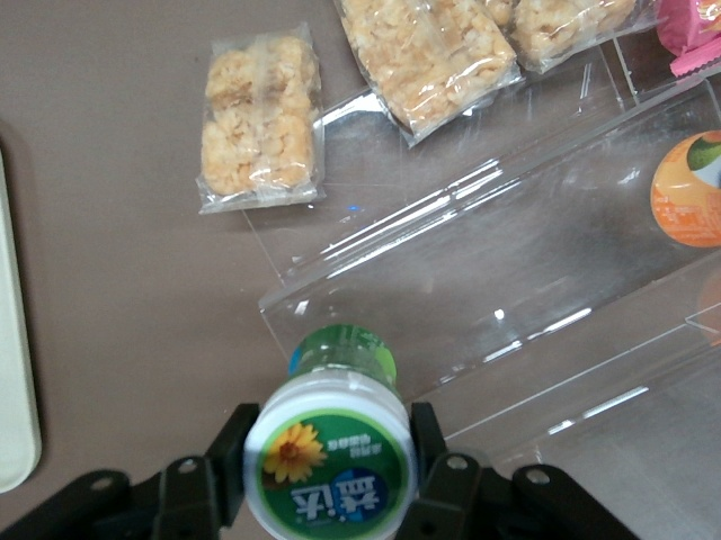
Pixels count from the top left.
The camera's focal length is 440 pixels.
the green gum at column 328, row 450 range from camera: 12.4 cm
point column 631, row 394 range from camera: 29.9 cm
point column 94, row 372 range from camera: 30.4 cm
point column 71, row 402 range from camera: 30.7 cm
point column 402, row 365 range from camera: 29.0 cm
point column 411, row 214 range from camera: 28.6 cm
